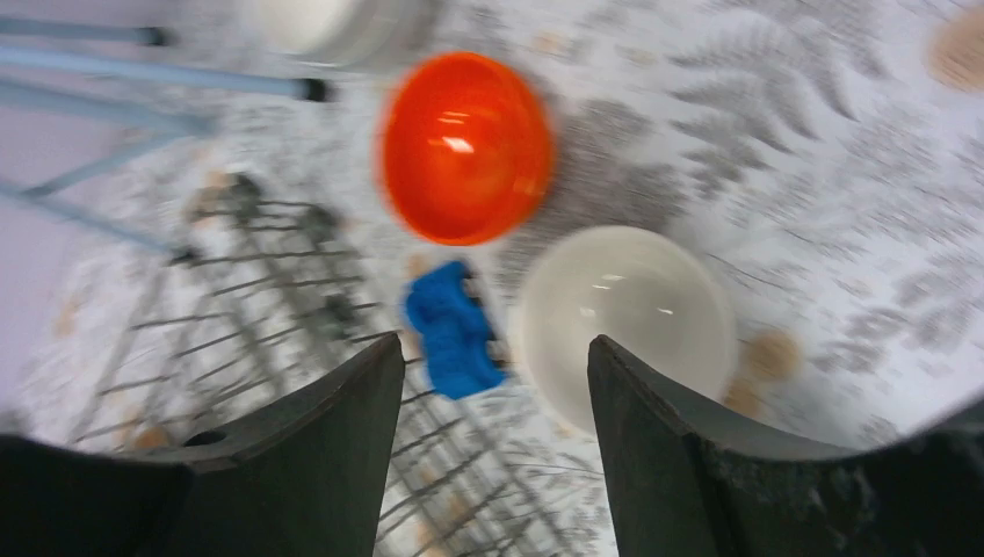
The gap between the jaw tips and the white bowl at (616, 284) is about 19.3 cm.
